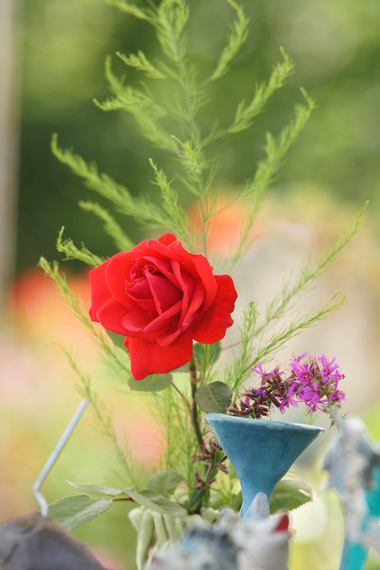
In this picture, how far from the camera is the fern frond at (270, 171)? I need it in cm.
roughly 46.1 centimetres
Estimate depth: the glazed pottery at (260, 454). I need it in cm.
roughly 34.8 centimetres
what is distance of the purple flower cluster at (293, 389) to the camera
I need it in cm.
roughly 35.1 centimetres
